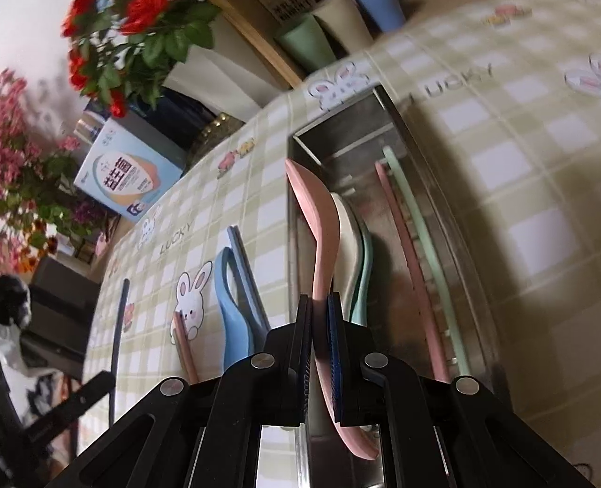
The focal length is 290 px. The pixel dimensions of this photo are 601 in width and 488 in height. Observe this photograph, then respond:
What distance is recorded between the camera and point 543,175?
12.8cm

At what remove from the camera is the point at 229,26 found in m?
0.332

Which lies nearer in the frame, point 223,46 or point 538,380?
point 538,380

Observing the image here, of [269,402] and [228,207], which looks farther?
[228,207]

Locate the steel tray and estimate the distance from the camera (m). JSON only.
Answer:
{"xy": [393, 118], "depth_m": 0.176}

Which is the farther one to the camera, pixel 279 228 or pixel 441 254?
pixel 279 228

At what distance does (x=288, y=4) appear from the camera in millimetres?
430

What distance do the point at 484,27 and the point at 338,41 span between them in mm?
248

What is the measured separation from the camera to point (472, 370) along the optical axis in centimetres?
11.3

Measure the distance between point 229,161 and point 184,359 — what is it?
0.291 m

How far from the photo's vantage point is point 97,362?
0.457 meters

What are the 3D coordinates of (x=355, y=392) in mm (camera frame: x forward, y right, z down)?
(70, 14, 40)

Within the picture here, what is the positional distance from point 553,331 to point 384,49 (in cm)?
37.6

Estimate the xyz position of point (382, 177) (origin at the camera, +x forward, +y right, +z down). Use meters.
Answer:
(0.209, 0.061, -0.050)

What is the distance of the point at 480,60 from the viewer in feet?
0.656

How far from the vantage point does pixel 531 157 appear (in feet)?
0.451

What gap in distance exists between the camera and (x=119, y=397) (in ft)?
1.086

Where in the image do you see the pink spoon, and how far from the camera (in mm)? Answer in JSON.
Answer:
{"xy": [318, 215], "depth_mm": 126}

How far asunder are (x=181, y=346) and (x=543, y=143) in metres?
0.360
